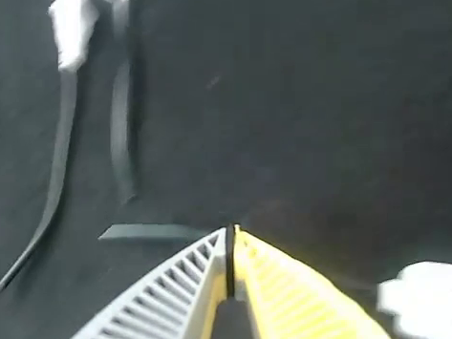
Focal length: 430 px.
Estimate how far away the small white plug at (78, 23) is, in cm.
24.4
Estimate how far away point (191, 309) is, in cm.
9.1
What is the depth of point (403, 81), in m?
0.226
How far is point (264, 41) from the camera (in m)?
0.246
